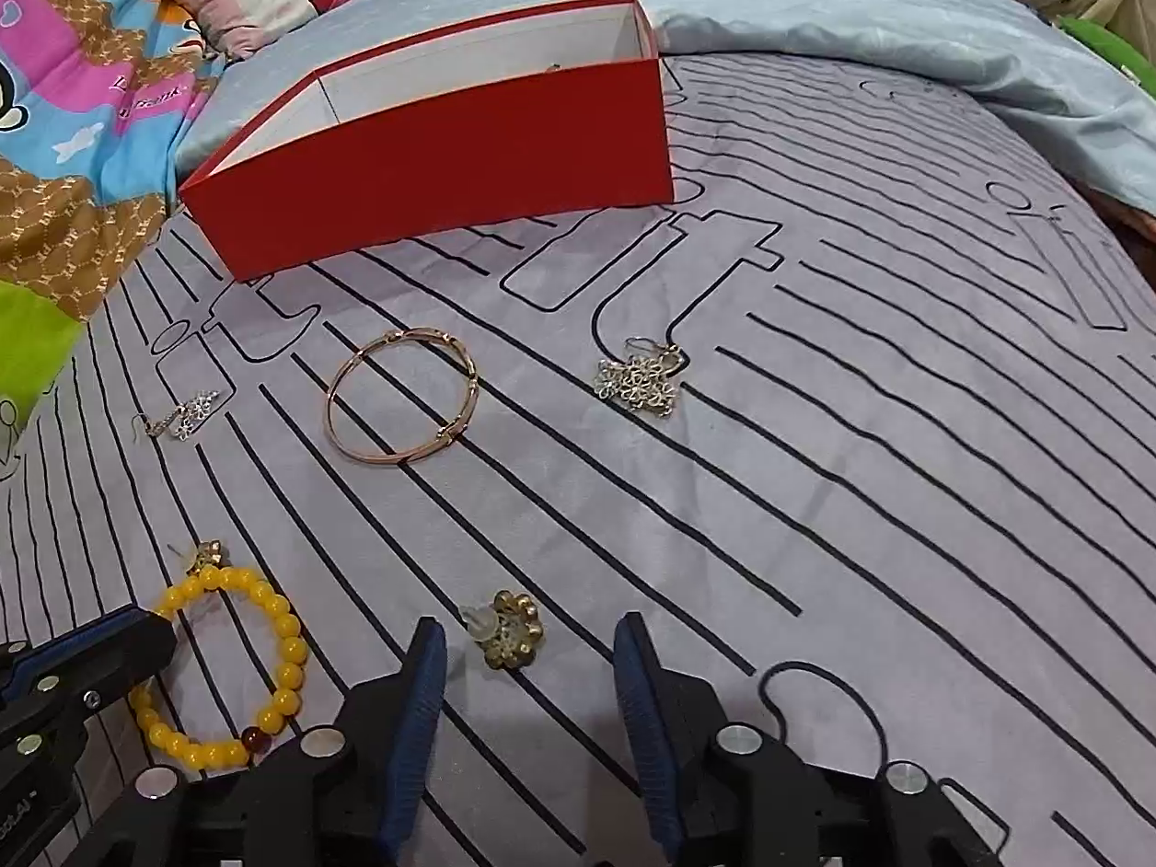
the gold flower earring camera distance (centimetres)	14
